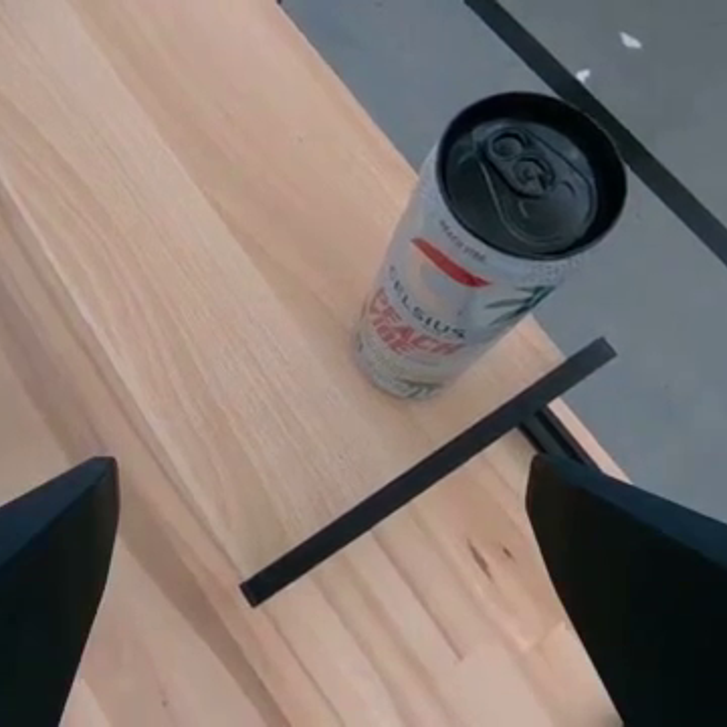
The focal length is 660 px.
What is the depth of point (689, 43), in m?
1.621
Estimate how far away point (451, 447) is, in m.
0.287
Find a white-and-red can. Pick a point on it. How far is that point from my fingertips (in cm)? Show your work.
Where the fingertips would meet: pixel (331, 480), depth ≈ 10.9 cm
White-and-red can: pixel (487, 243), depth ≈ 17.9 cm
Forward = object depth − fingertip depth = 17.9 − 10.9 = 7.0 cm
Right of the fingertips ≈ 4.9 cm
Down from the fingertips ≈ -5.2 cm
Straight-line distance = √(forward² + right² + down²) = √(7.0² + 4.9² + (-5.2)²) = 10.0 cm
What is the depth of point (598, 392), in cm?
133.6
